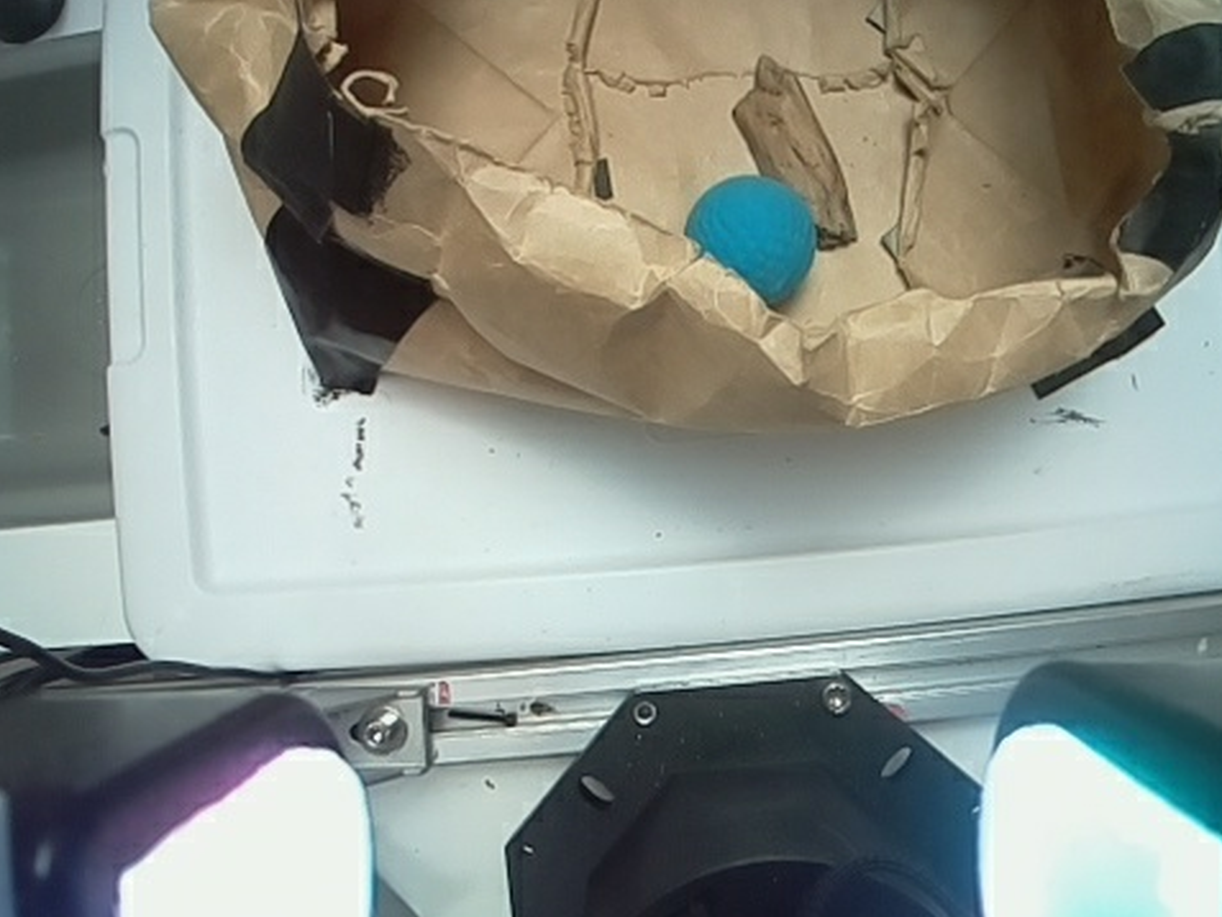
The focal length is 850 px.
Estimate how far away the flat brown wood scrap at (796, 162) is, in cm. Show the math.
True size ≈ 6.7 cm
Endpoints: (755, 75), (836, 246)
Size in the image = √((836 - 755)² + (246 - 75)²) = 189 px
Distance = focal length · true size / size in the image = 850 · 6.7 / 189 = 30.1 cm
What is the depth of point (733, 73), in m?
0.292
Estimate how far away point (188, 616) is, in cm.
27.5
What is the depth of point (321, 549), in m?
0.278
